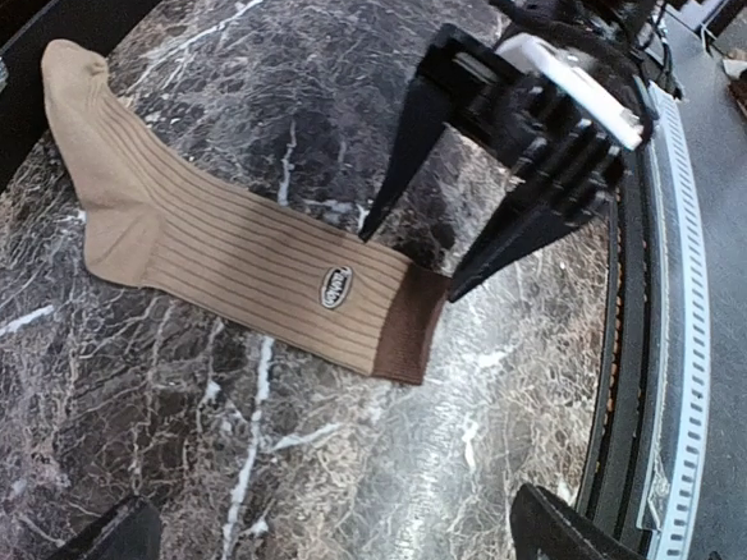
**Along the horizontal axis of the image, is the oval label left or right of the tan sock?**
Right

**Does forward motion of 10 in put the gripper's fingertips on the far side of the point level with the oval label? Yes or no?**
Yes

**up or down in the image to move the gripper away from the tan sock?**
Down

